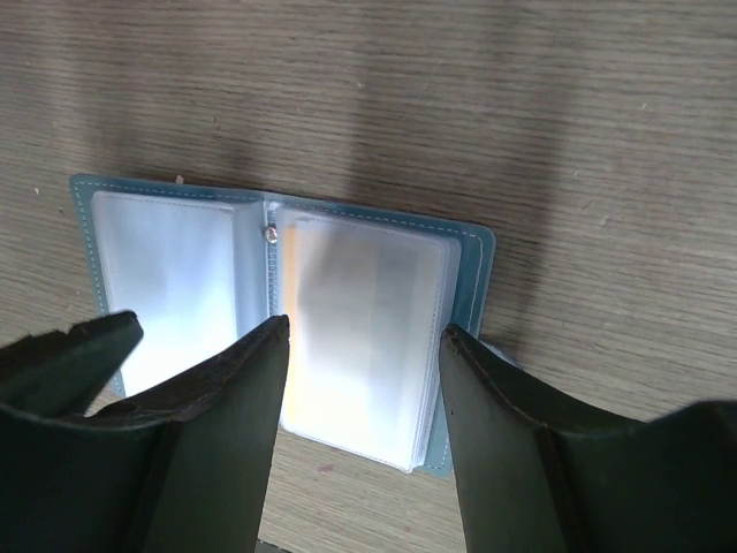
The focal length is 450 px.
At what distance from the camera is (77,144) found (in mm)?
183

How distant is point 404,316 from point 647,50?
10.0 centimetres

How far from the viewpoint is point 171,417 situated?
0.069 m

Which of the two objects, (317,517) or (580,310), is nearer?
(580,310)

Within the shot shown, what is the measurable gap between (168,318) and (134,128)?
0.074 meters

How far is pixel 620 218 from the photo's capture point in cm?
12.9

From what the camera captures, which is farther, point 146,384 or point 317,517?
point 317,517

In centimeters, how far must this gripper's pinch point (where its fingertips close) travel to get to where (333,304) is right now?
1.6

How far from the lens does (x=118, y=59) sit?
162 mm

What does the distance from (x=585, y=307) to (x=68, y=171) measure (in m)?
0.209

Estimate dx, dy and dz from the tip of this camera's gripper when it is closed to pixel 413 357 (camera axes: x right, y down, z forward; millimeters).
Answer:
(18, 10, 8)

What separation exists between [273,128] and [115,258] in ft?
0.256

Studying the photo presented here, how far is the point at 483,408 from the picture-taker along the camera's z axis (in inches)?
3.58

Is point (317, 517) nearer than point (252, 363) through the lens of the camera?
No

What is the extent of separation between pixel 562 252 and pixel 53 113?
20.1 centimetres

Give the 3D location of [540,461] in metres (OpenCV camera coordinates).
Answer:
(0.023, 0.025, 0.061)

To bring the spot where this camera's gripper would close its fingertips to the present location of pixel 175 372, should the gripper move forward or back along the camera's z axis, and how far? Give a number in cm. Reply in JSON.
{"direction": "forward", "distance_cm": 3.8}

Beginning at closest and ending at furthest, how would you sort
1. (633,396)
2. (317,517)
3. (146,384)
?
1. (633,396)
2. (146,384)
3. (317,517)

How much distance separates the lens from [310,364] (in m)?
0.172

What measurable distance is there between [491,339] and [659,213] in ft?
0.208

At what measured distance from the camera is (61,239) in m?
0.206

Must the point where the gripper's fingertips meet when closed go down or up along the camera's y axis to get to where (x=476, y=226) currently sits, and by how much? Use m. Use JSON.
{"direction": "up", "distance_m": 0.034}

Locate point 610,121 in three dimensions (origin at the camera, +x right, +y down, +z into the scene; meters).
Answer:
(0.065, -0.042, 0.121)

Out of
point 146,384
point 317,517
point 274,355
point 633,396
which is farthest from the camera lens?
point 317,517

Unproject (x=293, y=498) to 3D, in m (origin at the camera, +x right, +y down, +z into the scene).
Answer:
(-0.038, 0.109, 0.220)

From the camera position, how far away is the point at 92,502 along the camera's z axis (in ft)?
0.166

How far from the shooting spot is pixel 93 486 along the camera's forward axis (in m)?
0.051
